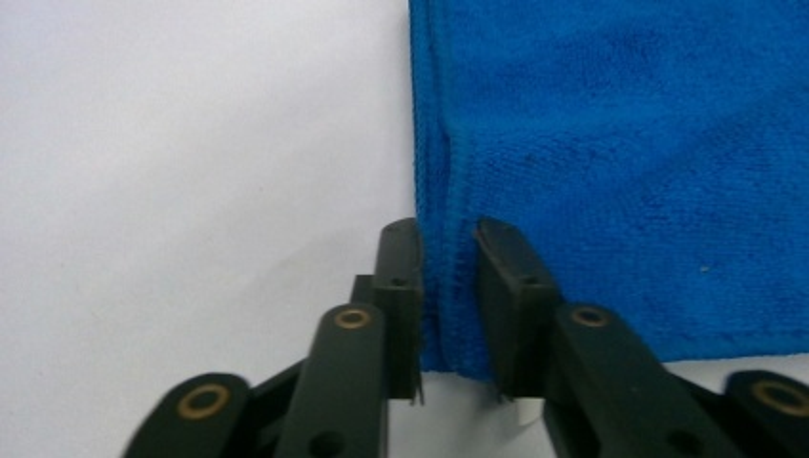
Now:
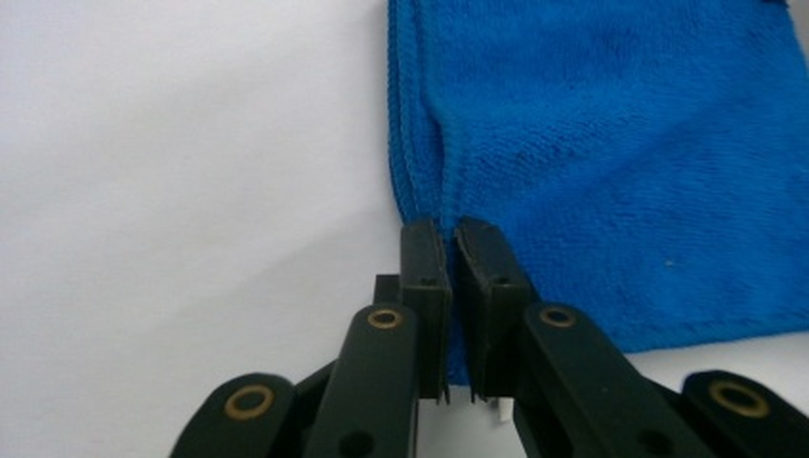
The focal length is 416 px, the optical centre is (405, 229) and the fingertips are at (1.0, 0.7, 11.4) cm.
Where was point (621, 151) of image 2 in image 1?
[657, 150]
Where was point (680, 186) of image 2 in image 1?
[723, 185]
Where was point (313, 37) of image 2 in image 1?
[353, 61]
